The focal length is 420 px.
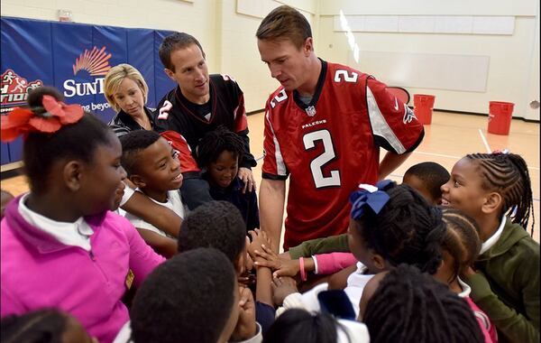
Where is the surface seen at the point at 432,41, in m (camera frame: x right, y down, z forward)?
(4.39, -3.51, 11.41)

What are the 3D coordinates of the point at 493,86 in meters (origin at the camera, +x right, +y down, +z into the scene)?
(5.86, -2.24, 11.05)

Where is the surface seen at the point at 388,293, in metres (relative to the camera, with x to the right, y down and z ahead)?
(0.27, 0.28, 0.95)

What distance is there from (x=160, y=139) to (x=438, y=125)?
904cm

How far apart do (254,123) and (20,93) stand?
5.24 m

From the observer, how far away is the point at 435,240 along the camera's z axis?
117 centimetres

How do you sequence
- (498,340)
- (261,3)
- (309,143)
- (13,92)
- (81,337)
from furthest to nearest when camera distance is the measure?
(261,3) → (13,92) → (309,143) → (498,340) → (81,337)

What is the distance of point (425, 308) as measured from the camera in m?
0.90

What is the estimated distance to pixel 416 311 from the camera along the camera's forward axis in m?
0.90

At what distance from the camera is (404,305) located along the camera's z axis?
3.00 feet

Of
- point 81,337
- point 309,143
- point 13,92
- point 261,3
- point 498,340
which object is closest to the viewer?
point 81,337

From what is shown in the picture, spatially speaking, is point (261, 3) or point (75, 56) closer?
point (75, 56)

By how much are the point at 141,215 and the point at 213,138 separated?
0.67m

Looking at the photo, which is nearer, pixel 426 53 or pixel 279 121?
pixel 279 121

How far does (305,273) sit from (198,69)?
121cm

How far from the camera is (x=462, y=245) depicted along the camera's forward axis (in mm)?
1271

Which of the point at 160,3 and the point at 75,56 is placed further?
the point at 160,3

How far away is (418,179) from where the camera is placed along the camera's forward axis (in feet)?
6.64

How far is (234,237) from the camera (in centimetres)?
122

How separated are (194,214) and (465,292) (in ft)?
2.72

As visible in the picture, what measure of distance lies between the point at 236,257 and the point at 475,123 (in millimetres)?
10244

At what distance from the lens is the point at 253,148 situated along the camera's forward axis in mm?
7070

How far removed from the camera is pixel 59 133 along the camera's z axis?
99 cm
